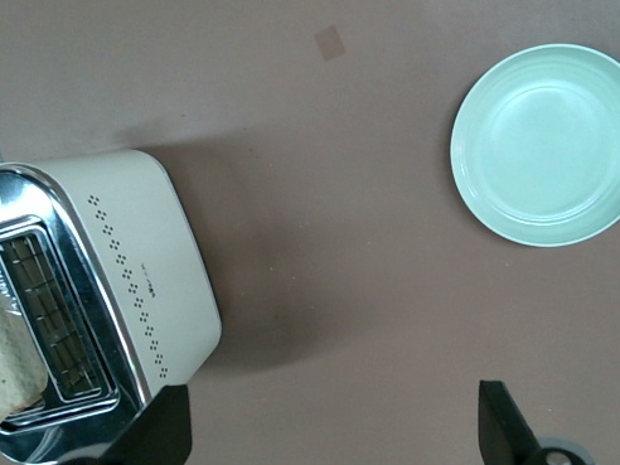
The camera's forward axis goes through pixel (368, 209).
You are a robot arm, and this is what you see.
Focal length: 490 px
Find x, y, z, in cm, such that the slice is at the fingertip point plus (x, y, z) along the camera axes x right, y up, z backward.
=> -27.7, -6.8, -21.9
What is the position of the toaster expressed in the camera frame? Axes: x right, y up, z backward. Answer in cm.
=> -21.8, -2.2, -37.0
